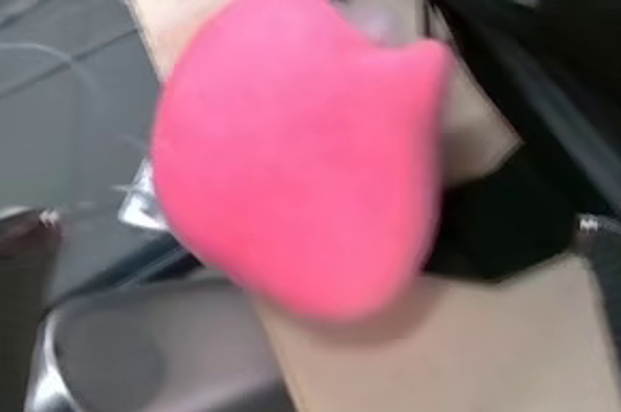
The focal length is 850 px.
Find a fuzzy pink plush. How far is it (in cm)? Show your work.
Position in the image: (297, 125)
Edge pixels: (168, 77), (437, 213)
Span in pixels = sqrt((437 - 168)^2 + (213 - 77)^2) = 301 px
Physical span: about 8.2 cm
Distance from the camera = focal length * physical span / span in pixels = 850 * 8.2 / 301 = 23.2 cm
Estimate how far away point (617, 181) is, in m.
0.205
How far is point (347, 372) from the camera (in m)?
0.227
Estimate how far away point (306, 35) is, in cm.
22.0
